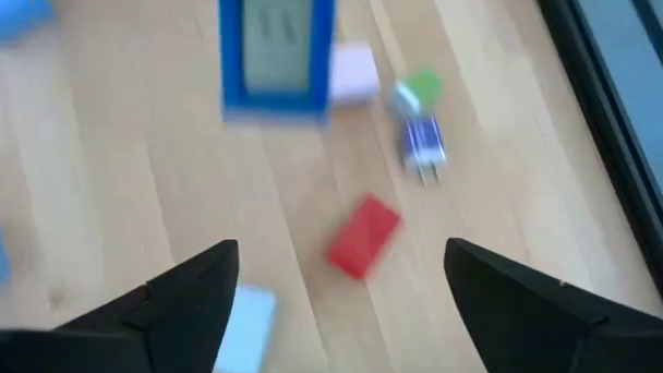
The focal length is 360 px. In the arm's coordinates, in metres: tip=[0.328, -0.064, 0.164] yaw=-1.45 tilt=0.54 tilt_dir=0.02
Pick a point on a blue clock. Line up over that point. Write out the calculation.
Blue clock: pixel (276, 32)
Where the gripper would land: (312, 255)
Error right in the image ≈ -0.022 m
Error up in the image ≈ 0.064 m
Image right, in the arm's axes = (cos(yaw), sin(yaw)) = (cos(-1.45), sin(-1.45)) = (0.121, -0.993)
Image up, in the arm's axes = (-sin(yaw), cos(yaw)) = (0.993, 0.121)
Move = error right × image right + error up × image up = -0.022 × (0.121, -0.993) + 0.064 × (0.993, 0.121) = (0.061, 0.030) m
Target = tip + move = (0.328, -0.064) + (0.061, 0.030) = (0.389, -0.034) m
Distance to move = √(0.061² + 0.030²) = 0.068 m
Lined up already (within 0.02 m)? 0.068 ≥ 0.02, so no
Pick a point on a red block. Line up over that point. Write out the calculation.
Red block: pixel (363, 238)
Where the gripper would land: (312, 255)
Error right in the image ≈ 0.039 m
Error up in the image ≈ 0.012 m
Image right, in the arm's axes = (cos(yaw), sin(yaw)) = (cos(-1.45), sin(-1.45)) = (0.121, -0.993)
Image up, in the arm's axes = (-sin(yaw), cos(yaw)) = (0.993, 0.121)
Move = error right × image right + error up × image up = 0.039 × (0.121, -0.993) + 0.012 × (0.993, 0.121) = (0.017, -0.037) m
Target = tip + move = (0.328, -0.064) + (0.017, -0.037) = (0.345, -0.101) m
Distance to move = √(0.017² + (-0.037)²) = 0.041 m
Lined up already (within 0.02 m)? 0.041 ≥ 0.02, so no
